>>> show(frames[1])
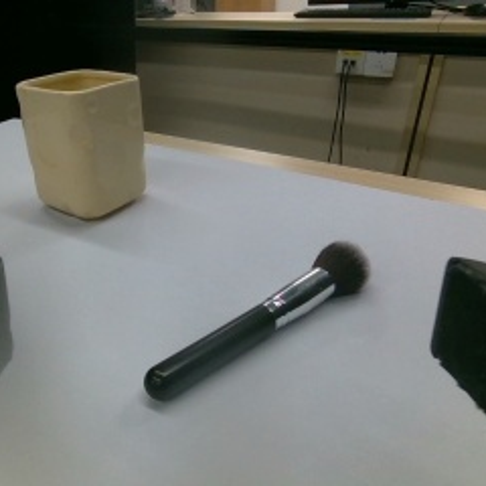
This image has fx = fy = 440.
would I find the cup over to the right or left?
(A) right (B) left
(B)
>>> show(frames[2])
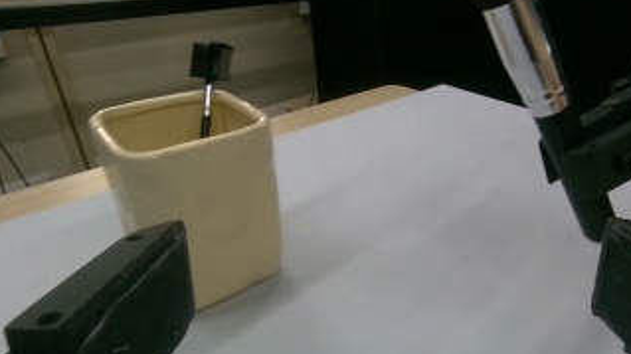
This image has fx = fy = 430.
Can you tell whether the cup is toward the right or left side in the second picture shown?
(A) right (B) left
(B)
